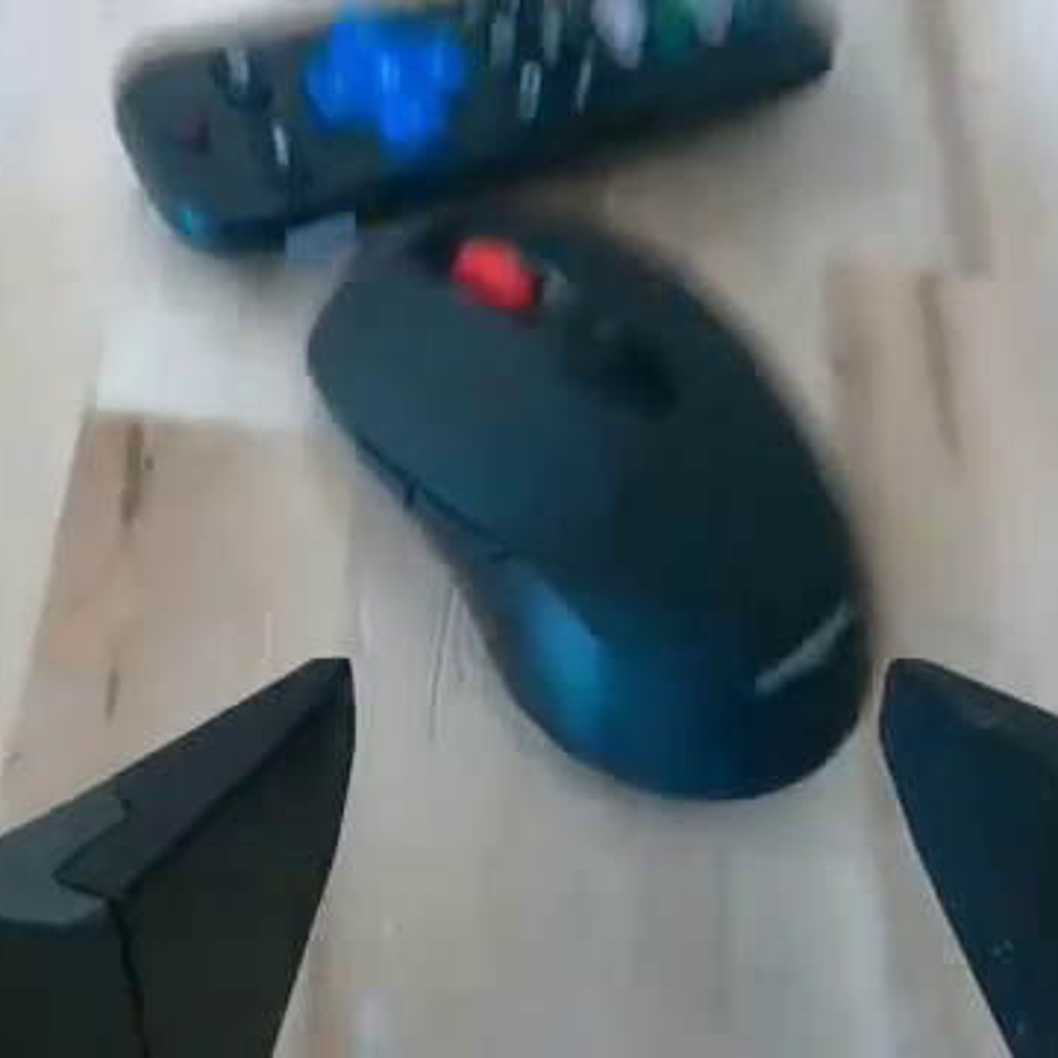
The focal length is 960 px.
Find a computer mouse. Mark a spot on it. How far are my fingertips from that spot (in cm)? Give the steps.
Where the fingertips would meet: pixel (615, 703), depth ≈ 11.0 cm
Computer mouse: pixel (556, 401), depth ≈ 14.2 cm
Ahead = object depth − fingertip depth = 14.2 − 11.0 = 3.2 cm
Right of the fingertips ≈ -0.6 cm
Down from the fingertips ≈ -3.9 cm
Distance = √(ahead² + right² + down²) = √(3.2² + (-0.6)² + (-3.9)²) = 5.1 cm
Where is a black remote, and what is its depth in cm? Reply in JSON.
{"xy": [321, 127], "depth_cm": 16.0}
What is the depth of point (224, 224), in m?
0.15
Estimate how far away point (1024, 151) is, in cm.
22.3
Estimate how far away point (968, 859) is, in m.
0.09
